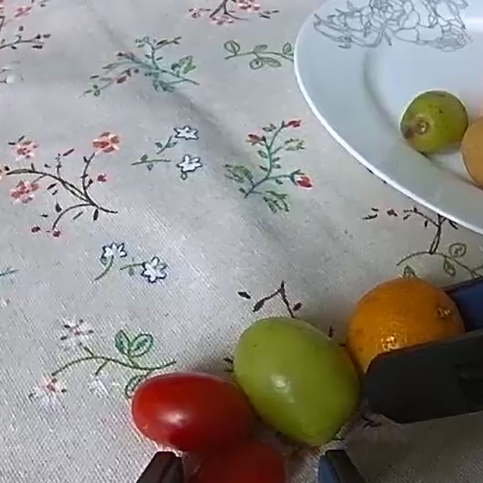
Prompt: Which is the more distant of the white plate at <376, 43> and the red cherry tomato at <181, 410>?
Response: the white plate

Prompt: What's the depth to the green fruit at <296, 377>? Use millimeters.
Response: about 167 millimeters

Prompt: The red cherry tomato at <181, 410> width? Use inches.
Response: about 0.8 inches

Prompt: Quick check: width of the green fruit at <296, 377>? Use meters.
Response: about 0.036 meters

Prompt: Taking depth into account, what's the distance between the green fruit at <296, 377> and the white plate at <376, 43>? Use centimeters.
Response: about 19.1 centimeters

